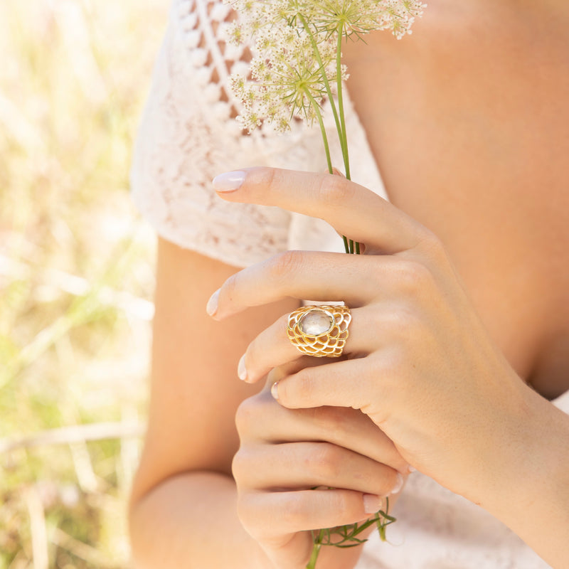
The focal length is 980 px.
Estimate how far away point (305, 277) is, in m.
0.339
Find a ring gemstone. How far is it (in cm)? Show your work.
Location: (316, 322)
Endpoints: (299, 326), (333, 319)
Size in pixels = √((333 − 299)² + (326 − 319)²) = 35 px
Actual size ≈ 1.2 cm
Depth = focal length × actual size ÷ size in pixels = 980 × 1.2 ÷ 35 = 33.6 cm
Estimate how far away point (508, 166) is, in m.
0.484
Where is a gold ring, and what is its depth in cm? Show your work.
Location: (319, 329)
Endpoints: (286, 331), (347, 328)
Size in pixels = √((347 − 286)² + (331 − 328)²) = 61 px
Actual size ≈ 2.1 cm
Depth = focal length × actual size ÷ size in pixels = 980 × 2.1 ÷ 61 = 33.7 cm
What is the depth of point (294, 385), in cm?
35.2
